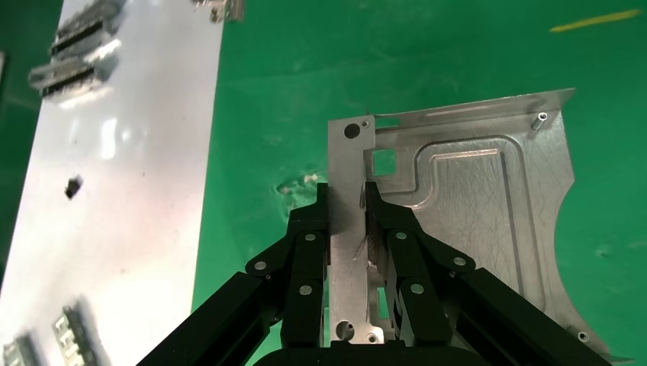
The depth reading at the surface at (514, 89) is 25.8 cm.
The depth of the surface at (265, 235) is 31.1 cm.
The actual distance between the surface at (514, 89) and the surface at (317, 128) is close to 16.7 cm.
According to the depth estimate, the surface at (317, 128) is 31.6 cm from the camera.
